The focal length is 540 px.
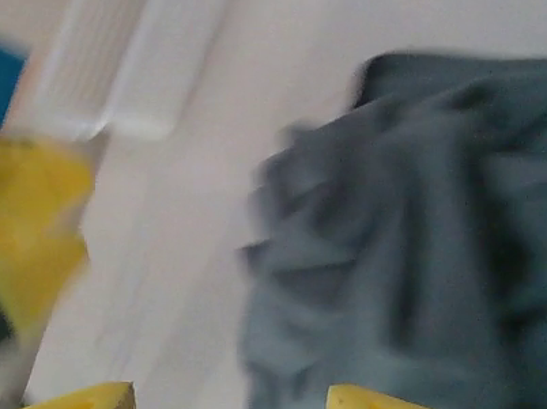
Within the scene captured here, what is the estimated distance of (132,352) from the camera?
0.556 metres

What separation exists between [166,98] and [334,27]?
20.9 cm

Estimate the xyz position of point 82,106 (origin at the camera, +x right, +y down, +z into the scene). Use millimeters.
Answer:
(-275, -141, 750)

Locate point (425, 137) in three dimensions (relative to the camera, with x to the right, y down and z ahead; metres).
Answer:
(0.079, -0.035, 0.291)

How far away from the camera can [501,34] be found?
1.254ft

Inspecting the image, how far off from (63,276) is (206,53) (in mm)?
497

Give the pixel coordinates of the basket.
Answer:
[132,27]

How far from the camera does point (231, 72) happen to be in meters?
0.593

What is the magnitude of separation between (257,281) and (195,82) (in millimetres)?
385

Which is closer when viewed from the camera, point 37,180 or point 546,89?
point 37,180

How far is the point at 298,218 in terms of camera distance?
0.956ft

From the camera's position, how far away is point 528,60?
36.0cm

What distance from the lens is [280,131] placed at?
0.506m

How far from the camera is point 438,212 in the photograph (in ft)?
0.864

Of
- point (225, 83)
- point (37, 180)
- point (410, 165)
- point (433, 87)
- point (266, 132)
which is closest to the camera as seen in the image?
point (37, 180)

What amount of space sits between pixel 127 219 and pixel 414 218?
1.493 feet

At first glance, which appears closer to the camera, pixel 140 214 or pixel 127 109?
pixel 127 109

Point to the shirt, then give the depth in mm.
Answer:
(471, 260), 246 mm

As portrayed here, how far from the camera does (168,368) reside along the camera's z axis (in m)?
0.506
